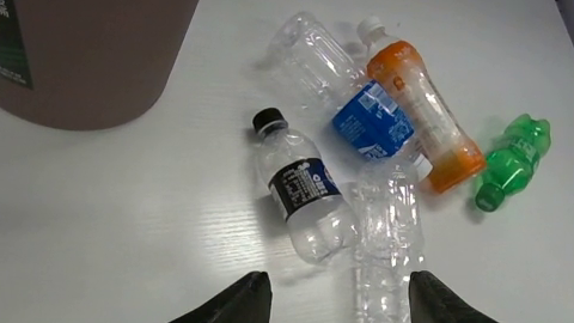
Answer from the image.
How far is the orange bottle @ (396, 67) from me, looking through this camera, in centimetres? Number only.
50.7
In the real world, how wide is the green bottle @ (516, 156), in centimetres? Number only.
5.6
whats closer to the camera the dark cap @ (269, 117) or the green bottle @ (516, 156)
dark cap
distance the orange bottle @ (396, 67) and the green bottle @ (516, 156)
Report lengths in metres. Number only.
0.183
